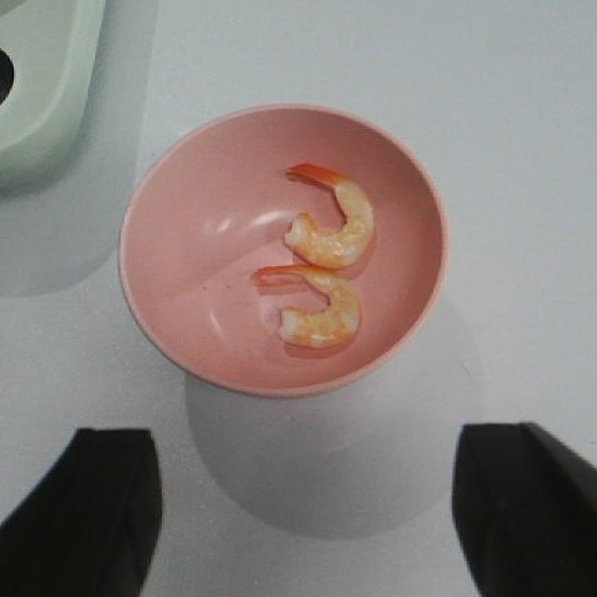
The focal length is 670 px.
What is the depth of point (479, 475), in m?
0.100
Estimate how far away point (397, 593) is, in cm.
27.3
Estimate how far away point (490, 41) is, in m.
0.391
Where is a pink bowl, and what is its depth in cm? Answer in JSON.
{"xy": [179, 297], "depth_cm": 30.5}
